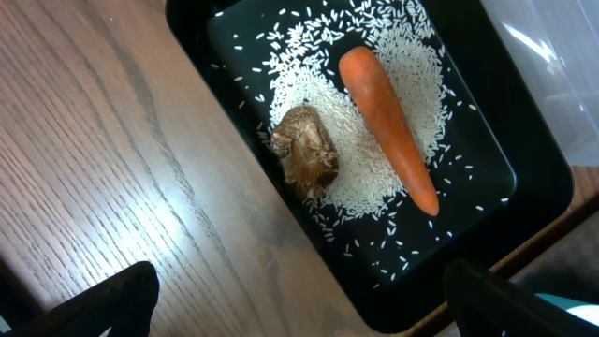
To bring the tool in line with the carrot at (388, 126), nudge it right.
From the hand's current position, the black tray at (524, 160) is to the right.
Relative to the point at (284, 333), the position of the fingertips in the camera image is higher.
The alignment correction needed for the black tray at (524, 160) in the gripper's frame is 0.181 metres right and 0.029 metres down.
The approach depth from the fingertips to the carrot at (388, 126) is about 0.137 metres.
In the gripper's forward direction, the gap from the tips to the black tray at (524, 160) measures 0.152 metres.
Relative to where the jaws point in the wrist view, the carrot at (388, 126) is 0.004 metres up.
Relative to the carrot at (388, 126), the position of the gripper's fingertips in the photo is lower.
